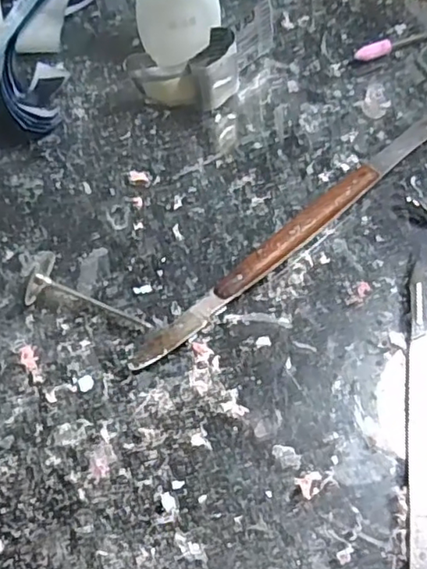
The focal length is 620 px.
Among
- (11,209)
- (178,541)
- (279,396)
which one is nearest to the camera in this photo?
(178,541)

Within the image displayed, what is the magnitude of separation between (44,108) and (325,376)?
171 millimetres

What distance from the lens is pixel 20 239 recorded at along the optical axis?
10.09 inches

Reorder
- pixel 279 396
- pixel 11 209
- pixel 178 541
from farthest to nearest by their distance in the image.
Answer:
pixel 11 209 → pixel 279 396 → pixel 178 541

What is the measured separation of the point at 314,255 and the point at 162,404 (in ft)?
0.274

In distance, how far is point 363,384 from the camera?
223mm

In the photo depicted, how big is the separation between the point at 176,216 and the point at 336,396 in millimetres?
98

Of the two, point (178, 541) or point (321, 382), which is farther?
point (321, 382)

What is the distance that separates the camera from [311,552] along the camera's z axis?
20.3 cm

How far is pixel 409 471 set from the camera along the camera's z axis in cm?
20.6

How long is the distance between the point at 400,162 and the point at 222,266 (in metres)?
0.089

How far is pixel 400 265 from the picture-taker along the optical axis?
0.798ft

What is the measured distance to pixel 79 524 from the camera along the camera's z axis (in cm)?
20.7

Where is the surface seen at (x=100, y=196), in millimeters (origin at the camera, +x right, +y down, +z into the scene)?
(-47, -37, 263)

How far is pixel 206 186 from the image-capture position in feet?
0.862

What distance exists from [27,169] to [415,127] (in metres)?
0.168

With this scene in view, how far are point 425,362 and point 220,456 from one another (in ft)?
0.271

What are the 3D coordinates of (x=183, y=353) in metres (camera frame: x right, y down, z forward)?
(-0.011, 0.026, 0.231)

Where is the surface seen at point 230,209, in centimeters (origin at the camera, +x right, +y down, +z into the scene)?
(0.7, -3.1, 25.8)

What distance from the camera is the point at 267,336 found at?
0.232m

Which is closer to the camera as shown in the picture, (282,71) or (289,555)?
(289,555)

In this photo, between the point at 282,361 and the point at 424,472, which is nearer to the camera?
the point at 424,472

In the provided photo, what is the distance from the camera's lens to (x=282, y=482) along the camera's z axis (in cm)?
21.1
